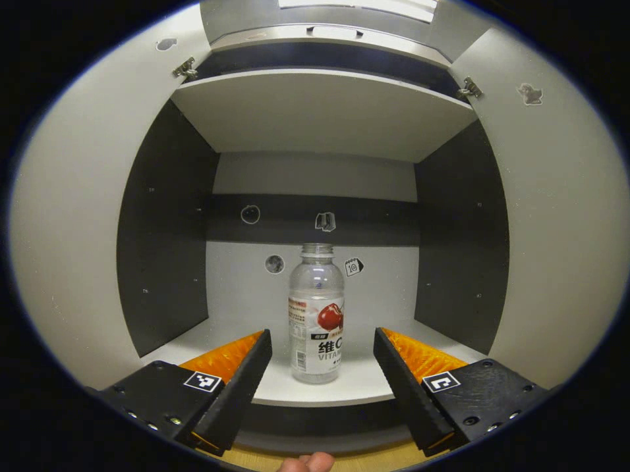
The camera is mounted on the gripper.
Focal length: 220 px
What's the depth to the point at <453, 226> (centimetres)? Just the number.
Answer: 30.3
Measure how far the bottle at <316, 314> and the cabinet at <325, 110> are from each other. Give it in centimetres. Just the number.
Answer: 31.3
Please determine how far apart the point at <343, 120> and the point at <453, 226> are. Give it in centimetres. Just the number.
Answer: 27.2
